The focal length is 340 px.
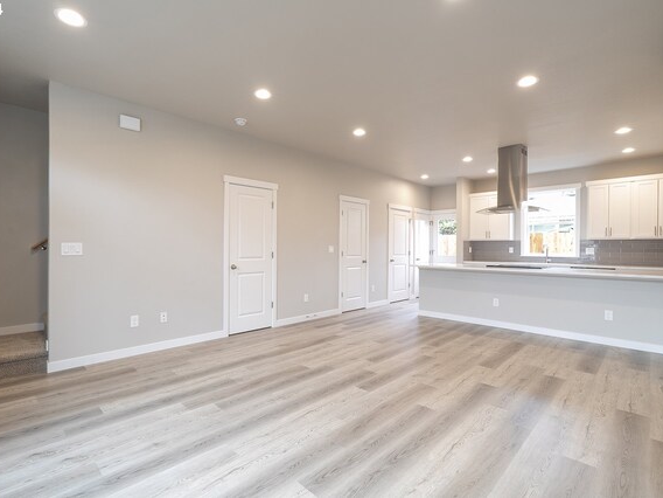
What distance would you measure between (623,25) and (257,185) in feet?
13.5

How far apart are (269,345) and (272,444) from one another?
2.20 metres

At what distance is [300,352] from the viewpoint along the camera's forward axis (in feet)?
13.2

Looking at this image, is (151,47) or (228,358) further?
(228,358)

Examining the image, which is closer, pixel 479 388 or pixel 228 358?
pixel 479 388

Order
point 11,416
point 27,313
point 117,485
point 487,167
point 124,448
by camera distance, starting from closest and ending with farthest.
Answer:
point 117,485
point 124,448
point 11,416
point 27,313
point 487,167

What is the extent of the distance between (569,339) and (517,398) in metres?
2.48

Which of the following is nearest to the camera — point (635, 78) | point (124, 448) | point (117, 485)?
point (117, 485)

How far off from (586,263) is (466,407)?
5526 mm

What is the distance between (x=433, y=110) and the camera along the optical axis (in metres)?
4.05

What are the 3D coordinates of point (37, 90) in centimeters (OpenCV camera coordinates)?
(-310, -167, 353)

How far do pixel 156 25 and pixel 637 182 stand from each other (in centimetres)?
729

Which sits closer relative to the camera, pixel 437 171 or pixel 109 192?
pixel 109 192

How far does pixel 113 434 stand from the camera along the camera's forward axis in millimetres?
2246

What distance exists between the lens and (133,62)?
298 centimetres

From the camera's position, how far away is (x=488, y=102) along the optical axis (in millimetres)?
3824

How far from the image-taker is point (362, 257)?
22.6ft

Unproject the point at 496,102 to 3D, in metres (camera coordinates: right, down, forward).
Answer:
(1.82, -1.62, 3.82)

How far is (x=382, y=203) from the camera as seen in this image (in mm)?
7365

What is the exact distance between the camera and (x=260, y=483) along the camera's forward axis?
179 cm

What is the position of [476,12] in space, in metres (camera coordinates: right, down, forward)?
(0.99, -1.61, 2.35)

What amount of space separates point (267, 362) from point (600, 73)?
14.0 ft

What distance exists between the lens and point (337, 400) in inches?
109
